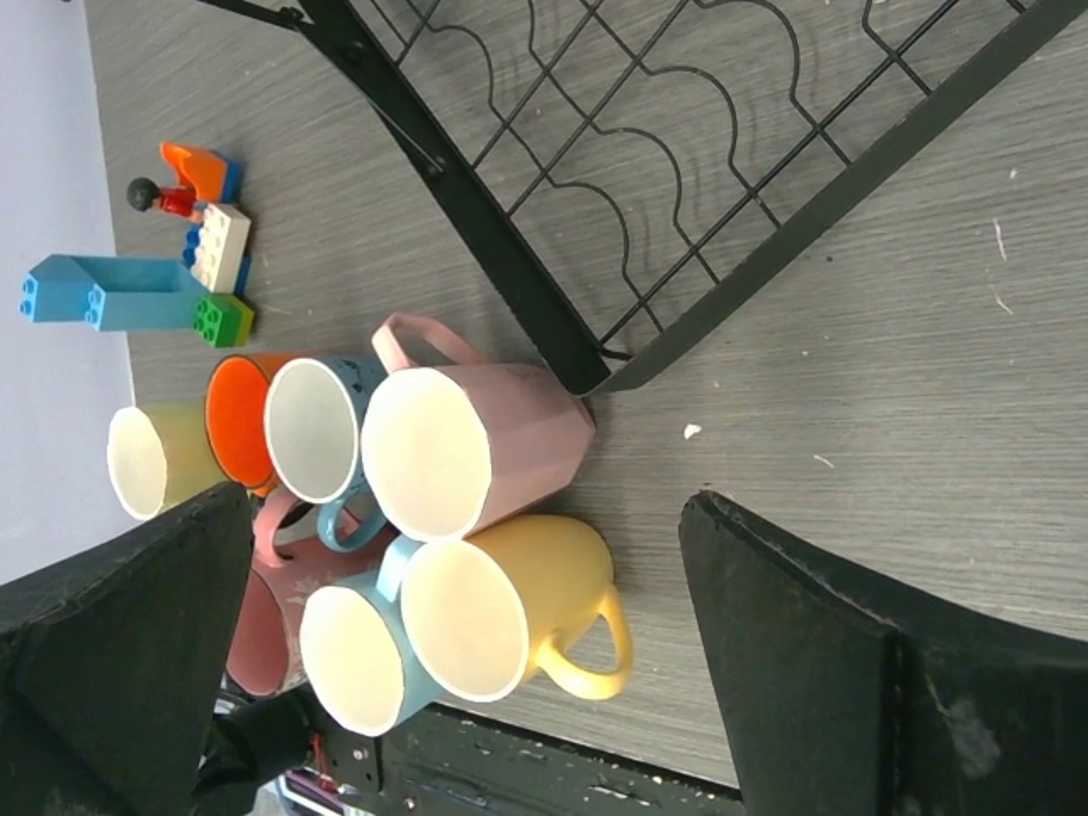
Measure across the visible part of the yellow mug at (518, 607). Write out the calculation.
True span ≈ 11.4 cm
Edge pixels: (402, 610), (619, 606)
Apparent span = √((619 - 402)² + (610 - 606)²) = 217 px
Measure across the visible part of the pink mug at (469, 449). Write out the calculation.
True span ≈ 10.3 cm
Edge pixels: (370, 405), (557, 489)
Apparent span = √((557 - 370)² + (489 - 405)²) = 205 px
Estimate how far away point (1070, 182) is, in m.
0.274
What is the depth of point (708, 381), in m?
0.371
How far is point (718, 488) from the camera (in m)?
0.375
